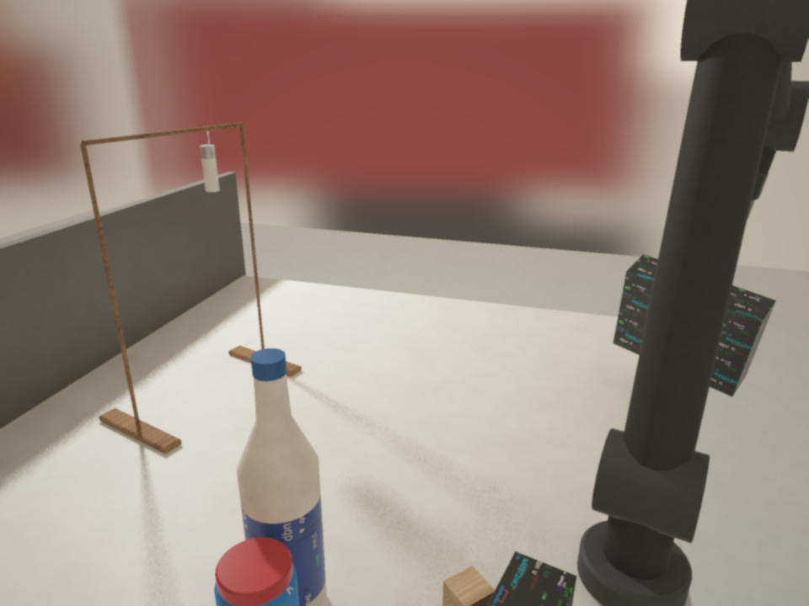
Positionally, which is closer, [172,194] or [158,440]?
[158,440]

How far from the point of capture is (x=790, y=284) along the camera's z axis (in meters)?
4.19

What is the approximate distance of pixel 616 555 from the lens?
63.3cm

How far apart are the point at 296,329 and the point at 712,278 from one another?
2.941 feet

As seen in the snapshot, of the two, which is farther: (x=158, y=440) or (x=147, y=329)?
(x=147, y=329)

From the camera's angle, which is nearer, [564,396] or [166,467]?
[166,467]

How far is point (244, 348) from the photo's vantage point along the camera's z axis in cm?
116.5

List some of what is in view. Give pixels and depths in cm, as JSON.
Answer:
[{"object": "bottle", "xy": [282, 479], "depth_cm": 52.7}]

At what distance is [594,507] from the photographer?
24.34 inches

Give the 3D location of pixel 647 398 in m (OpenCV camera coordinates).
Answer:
(0.237, 0.093, 0.581)

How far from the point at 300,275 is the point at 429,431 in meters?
3.48

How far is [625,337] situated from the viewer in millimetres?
1032

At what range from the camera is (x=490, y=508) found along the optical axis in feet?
2.53

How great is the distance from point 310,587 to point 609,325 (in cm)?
92.8

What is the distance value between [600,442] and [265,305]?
0.82 meters

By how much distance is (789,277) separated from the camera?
431.8 centimetres

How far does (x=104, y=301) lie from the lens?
3.649 ft

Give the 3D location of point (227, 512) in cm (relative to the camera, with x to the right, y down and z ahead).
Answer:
(-22.6, 26.9, 76.2)
